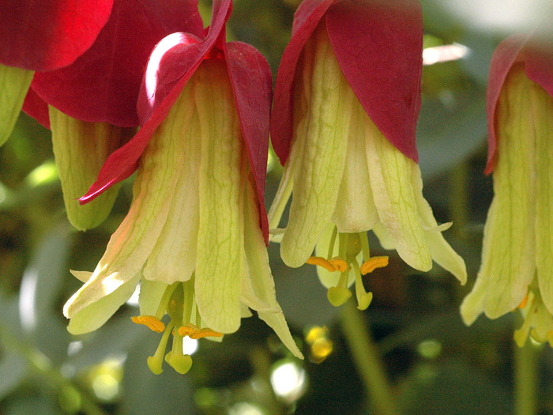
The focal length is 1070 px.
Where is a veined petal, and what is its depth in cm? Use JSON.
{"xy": [218, 201], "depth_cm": 21.4}
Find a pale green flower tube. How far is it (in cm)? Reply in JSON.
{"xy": [189, 232], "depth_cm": 21.6}
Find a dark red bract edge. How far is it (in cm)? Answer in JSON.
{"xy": [252, 111], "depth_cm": 21.2}
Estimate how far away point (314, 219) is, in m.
0.22
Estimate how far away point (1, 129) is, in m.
0.21
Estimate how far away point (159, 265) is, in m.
0.21
